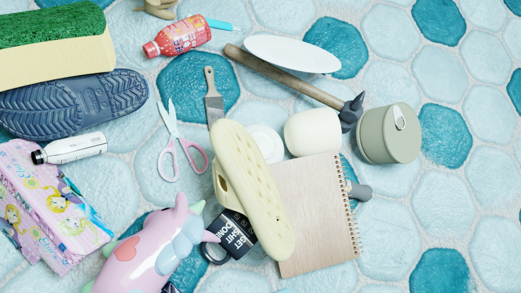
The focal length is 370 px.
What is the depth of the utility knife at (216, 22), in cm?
82.1
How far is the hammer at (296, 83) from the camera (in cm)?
78.5
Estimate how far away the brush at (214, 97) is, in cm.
76.7
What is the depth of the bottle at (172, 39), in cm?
76.0
